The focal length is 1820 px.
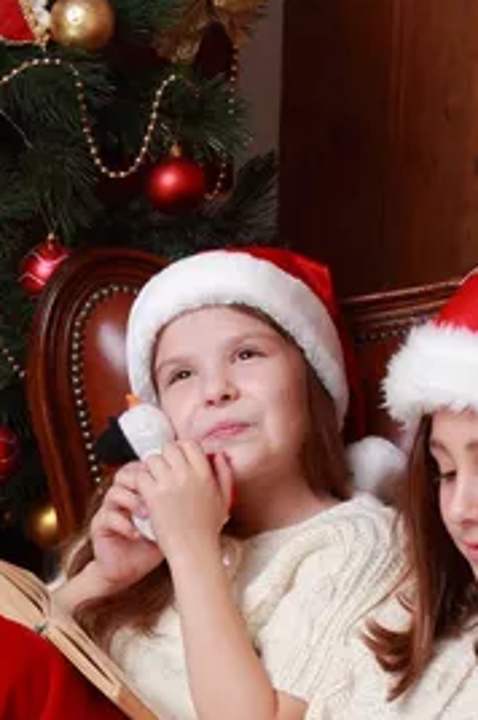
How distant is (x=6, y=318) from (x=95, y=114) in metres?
0.30

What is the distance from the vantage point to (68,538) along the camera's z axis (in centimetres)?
204

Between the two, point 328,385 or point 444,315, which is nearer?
point 444,315

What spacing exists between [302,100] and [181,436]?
155 cm

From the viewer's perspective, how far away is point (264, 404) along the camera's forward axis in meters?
1.86

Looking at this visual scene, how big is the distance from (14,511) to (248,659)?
96cm

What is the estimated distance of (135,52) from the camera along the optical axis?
2738 millimetres

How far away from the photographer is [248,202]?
2635 millimetres

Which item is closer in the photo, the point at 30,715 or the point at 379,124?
the point at 30,715

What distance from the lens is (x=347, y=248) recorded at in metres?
3.24

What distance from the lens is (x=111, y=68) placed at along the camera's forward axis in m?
2.51

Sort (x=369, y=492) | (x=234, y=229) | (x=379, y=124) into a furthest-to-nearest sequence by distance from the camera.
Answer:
(x=379, y=124)
(x=234, y=229)
(x=369, y=492)

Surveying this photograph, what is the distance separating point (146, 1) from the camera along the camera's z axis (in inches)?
93.0

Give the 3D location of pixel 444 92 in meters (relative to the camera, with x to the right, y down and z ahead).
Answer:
(0.33, -0.43, 2.96)

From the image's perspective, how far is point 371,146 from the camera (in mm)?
3140

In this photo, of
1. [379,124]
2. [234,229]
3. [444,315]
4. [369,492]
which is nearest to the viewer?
[444,315]

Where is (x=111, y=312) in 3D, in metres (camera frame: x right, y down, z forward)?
(-0.15, -0.05, 2.12)

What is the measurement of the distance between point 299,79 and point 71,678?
1.79 m

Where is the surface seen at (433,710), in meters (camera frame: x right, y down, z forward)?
(0.17, 0.31, 1.62)

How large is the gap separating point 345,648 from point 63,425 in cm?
52

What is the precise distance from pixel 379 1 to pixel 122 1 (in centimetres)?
84

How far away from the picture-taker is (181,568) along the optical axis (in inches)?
69.3

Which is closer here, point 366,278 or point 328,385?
point 328,385
